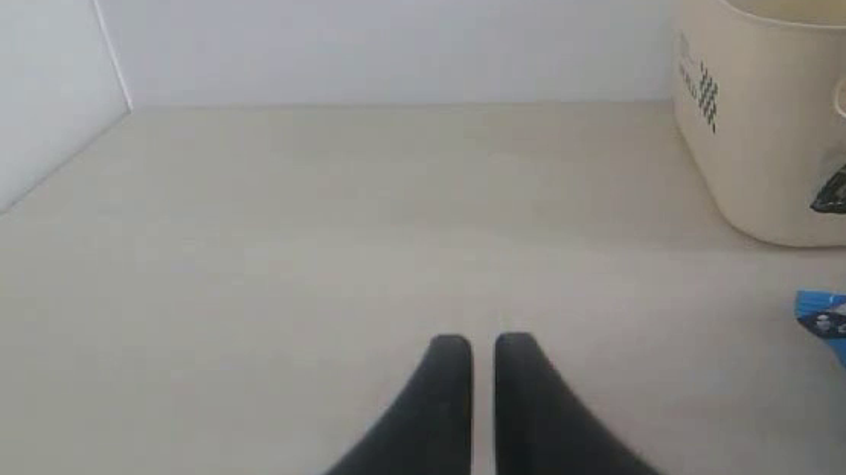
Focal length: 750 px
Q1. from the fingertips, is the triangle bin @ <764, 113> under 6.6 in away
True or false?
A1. false

